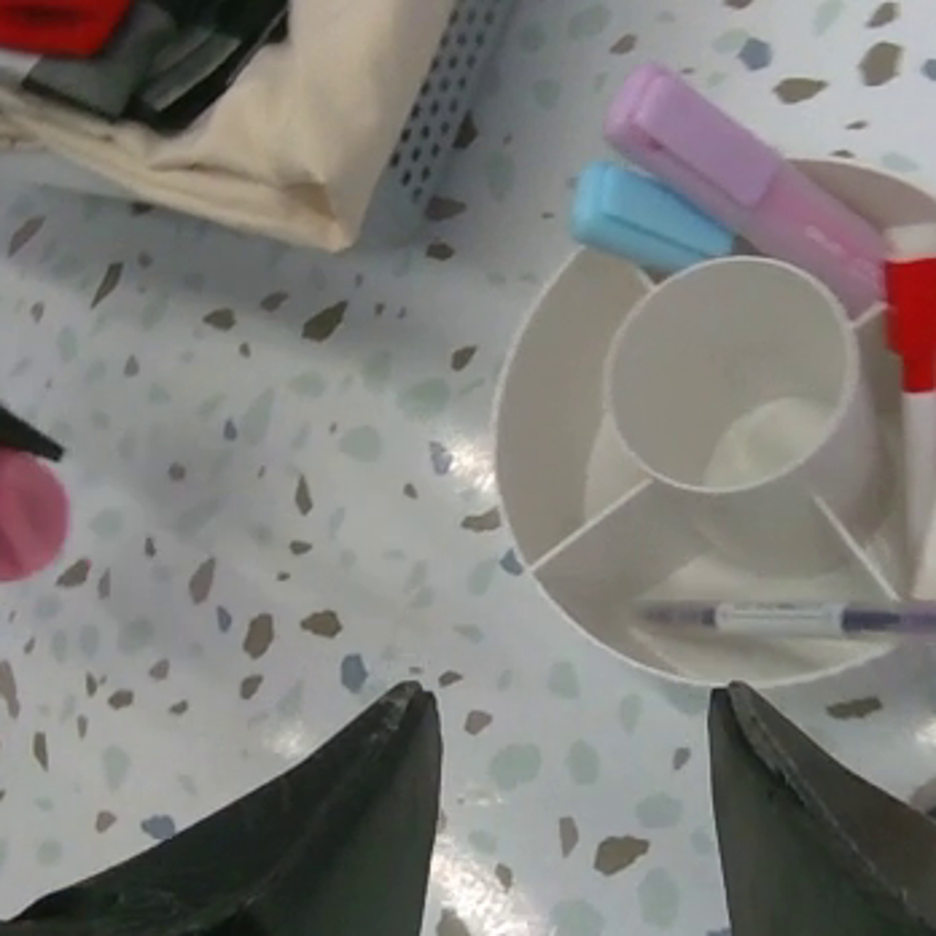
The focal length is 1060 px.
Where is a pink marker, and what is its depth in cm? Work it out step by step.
Pixel: (671, 130)
Opposite edges: (729, 225), (777, 154)
Span in the image = √((777 − 729)² + (225 − 154)²) = 86 px
Real span ≈ 2.2 cm
Depth = focal length × real span ÷ span in the image = 1060 × 2.2 ÷ 86 = 27.1 cm
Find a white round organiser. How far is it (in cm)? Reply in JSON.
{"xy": [603, 539], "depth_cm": 29.6}
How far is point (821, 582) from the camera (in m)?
0.304
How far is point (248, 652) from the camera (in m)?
0.436
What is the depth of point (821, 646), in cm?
27.5
